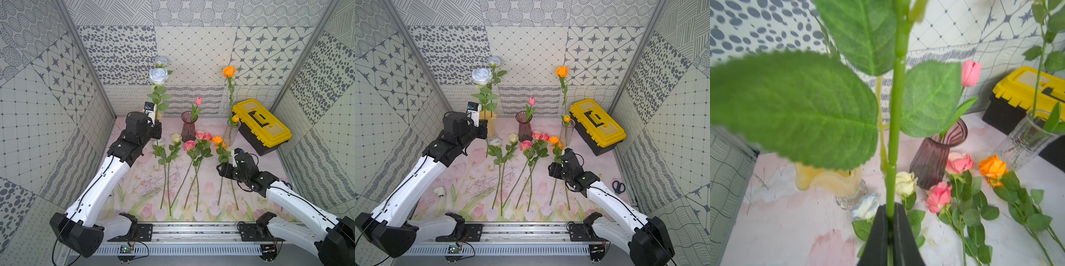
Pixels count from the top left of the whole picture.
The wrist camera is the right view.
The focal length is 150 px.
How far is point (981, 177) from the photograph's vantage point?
43.5 cm

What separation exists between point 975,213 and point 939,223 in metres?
0.09

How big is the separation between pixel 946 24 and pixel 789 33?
397mm

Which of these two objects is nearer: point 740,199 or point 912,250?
point 912,250

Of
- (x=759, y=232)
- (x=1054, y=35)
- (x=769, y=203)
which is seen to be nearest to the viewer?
(x=1054, y=35)

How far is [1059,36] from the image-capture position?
1.697ft

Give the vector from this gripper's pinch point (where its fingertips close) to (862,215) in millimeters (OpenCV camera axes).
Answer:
(-61, 139, 270)

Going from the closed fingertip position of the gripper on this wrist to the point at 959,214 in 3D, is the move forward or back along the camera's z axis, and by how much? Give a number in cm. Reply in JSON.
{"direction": "forward", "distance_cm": 27.6}

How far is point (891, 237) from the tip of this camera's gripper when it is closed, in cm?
1.9

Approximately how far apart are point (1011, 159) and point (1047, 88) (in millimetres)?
249

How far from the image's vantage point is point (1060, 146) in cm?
44.3

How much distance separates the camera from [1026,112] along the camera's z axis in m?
0.46

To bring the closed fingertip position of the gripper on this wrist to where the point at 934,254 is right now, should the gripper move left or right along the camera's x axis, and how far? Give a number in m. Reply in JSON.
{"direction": "right", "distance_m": 0.108}

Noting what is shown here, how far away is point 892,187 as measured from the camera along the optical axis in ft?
0.26

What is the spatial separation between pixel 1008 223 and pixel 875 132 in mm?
512

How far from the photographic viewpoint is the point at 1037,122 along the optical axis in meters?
0.38

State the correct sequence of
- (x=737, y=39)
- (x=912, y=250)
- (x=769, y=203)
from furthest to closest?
(x=769, y=203) > (x=737, y=39) > (x=912, y=250)

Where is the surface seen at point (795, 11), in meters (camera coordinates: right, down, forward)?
(-0.196, -0.241, 0.315)

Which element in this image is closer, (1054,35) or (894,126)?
(894,126)

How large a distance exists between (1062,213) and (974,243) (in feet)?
0.91

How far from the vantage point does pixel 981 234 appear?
1.187 ft

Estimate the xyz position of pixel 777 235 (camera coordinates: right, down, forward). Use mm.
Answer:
(-275, 240, 384)

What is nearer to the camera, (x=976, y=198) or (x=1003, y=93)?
(x=976, y=198)

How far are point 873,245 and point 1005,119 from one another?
0.65 m

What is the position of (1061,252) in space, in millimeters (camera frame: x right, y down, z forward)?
(415, 266, 356)

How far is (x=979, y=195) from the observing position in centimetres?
42.9

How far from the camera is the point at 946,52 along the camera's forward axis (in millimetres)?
458
